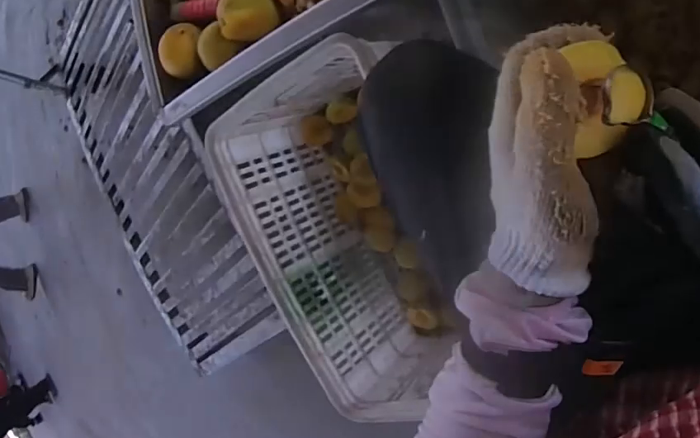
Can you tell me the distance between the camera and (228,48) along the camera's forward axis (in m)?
0.482

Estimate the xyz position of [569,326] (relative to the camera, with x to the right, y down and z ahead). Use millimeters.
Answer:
(126, 68, 282)

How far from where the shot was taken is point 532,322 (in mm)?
274

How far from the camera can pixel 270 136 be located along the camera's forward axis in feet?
2.894

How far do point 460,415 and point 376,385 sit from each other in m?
0.578

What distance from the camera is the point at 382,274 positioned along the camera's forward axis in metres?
1.017

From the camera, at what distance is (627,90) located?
0.729 feet

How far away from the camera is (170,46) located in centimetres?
52.0

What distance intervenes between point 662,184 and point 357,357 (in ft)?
2.358

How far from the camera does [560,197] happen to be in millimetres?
228

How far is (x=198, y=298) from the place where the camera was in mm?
1147

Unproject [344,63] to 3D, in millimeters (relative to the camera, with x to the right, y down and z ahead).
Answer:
(-12, -213, 692)

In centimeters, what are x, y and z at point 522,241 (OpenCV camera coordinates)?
(8.8, 1.3, 25.5)

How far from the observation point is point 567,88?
0.211 meters
